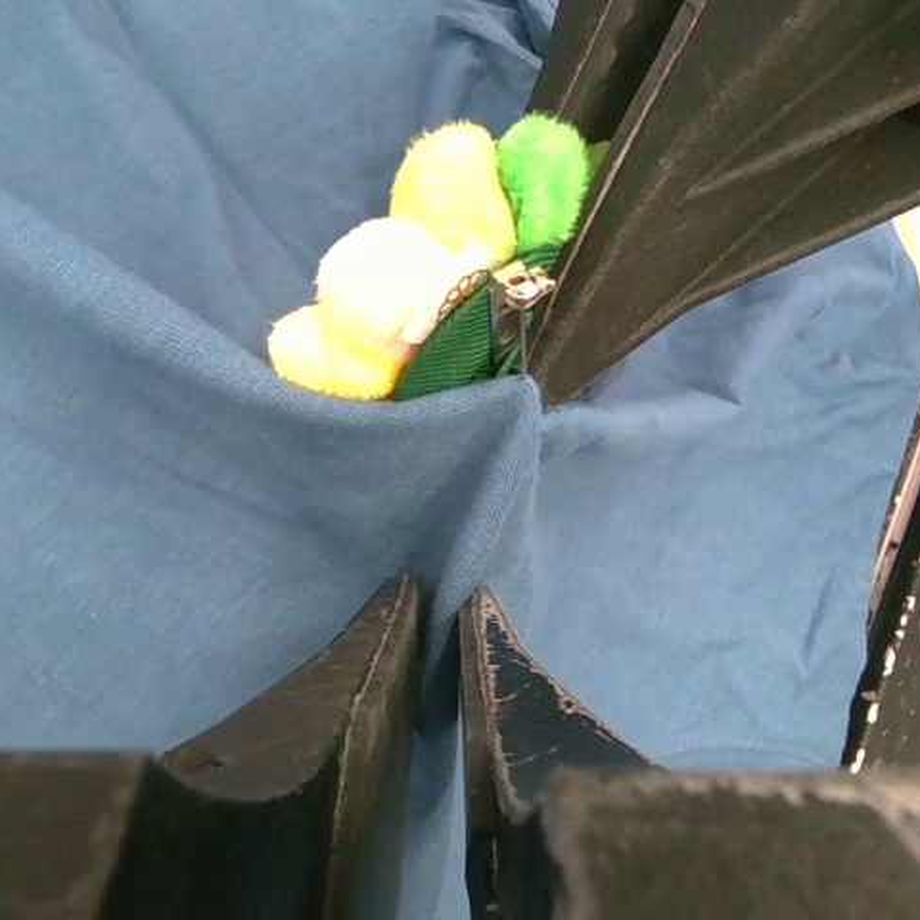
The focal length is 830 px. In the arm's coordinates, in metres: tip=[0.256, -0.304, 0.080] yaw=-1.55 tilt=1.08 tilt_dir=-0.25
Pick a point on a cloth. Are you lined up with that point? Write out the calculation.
Cloth: pixel (27, 528)
Going straight down, the gripper lands at: (333, 601)
Offset right in the image: about -0.068 m
Offset up in the image: about 0.014 m
Image right, in the arm's axes = (cos(yaw), sin(yaw)) = (cos(-1.55), sin(-1.55)) = (0.021, -1.000)
Image up, in the arm's axes = (-sin(yaw), cos(yaw)) = (1.000, 0.021)
Move = offset right * image right + offset up * image up = -0.068 * (0.021, -1.000) + 0.014 * (1.000, 0.021) = (0.013, 0.068) m
Target = tip + move = (0.256, -0.304) + (0.013, 0.068) = (0.269, -0.236) m
Distance to move = sqrt(0.013^2 + 0.068^2) = 0.069 m
Lined up (within 0.02 m)? 0.069 >= 0.02, so no
